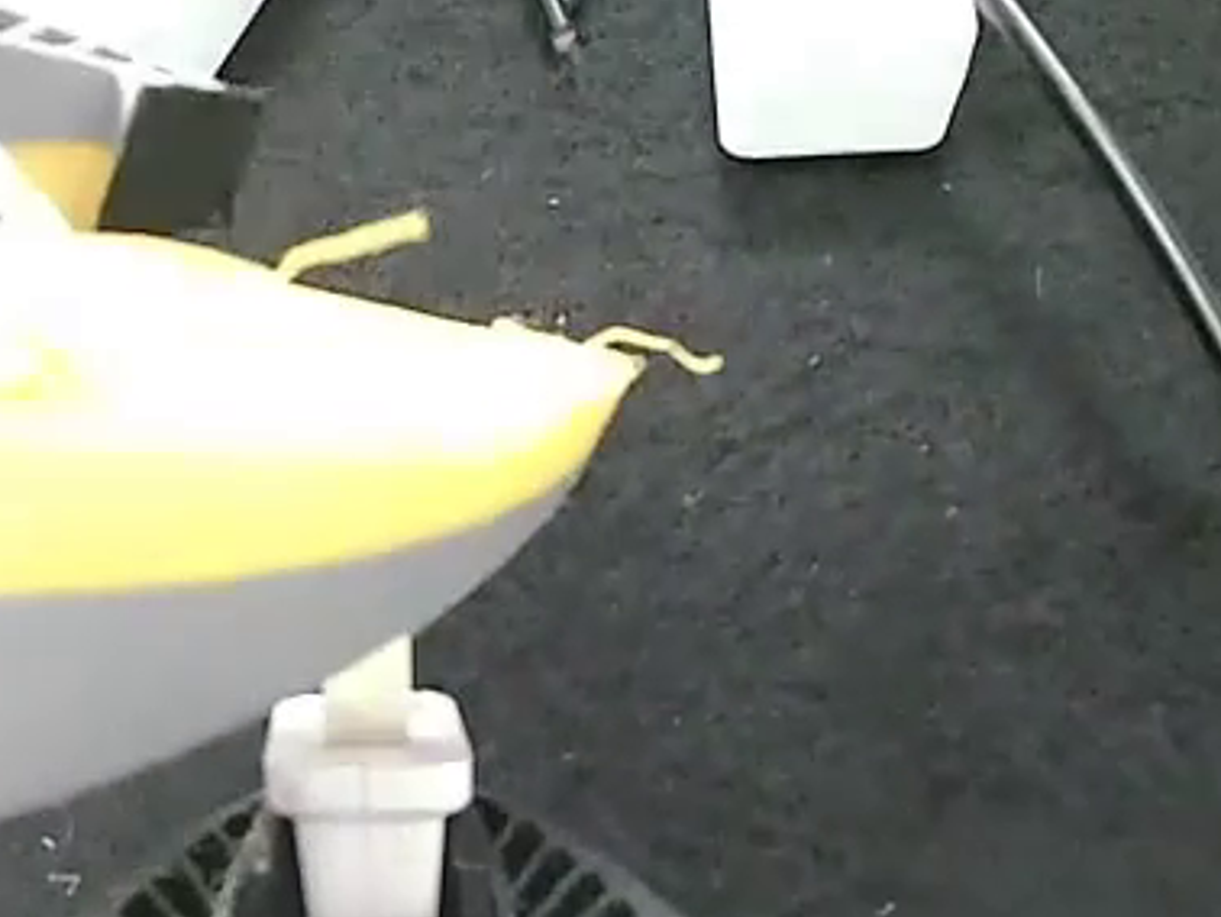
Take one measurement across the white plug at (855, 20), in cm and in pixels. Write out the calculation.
True span ≈ 3.3 cm
Edges: (712, 20), (977, 20)
Span in pixels = 977 - 712 = 265 px
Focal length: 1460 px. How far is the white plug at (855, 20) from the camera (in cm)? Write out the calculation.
Distance from the camera = focal length · true span / span in pixels = 1460 · 3.3 / 265 = 18.2 cm
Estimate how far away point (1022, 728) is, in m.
0.171
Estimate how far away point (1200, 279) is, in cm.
15.9
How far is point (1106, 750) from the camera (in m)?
0.169
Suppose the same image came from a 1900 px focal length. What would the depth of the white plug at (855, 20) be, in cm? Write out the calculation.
Distance from the camera = focal length · true span / span in pixels = 1900 · 3.3 / 265 = 23.7 cm
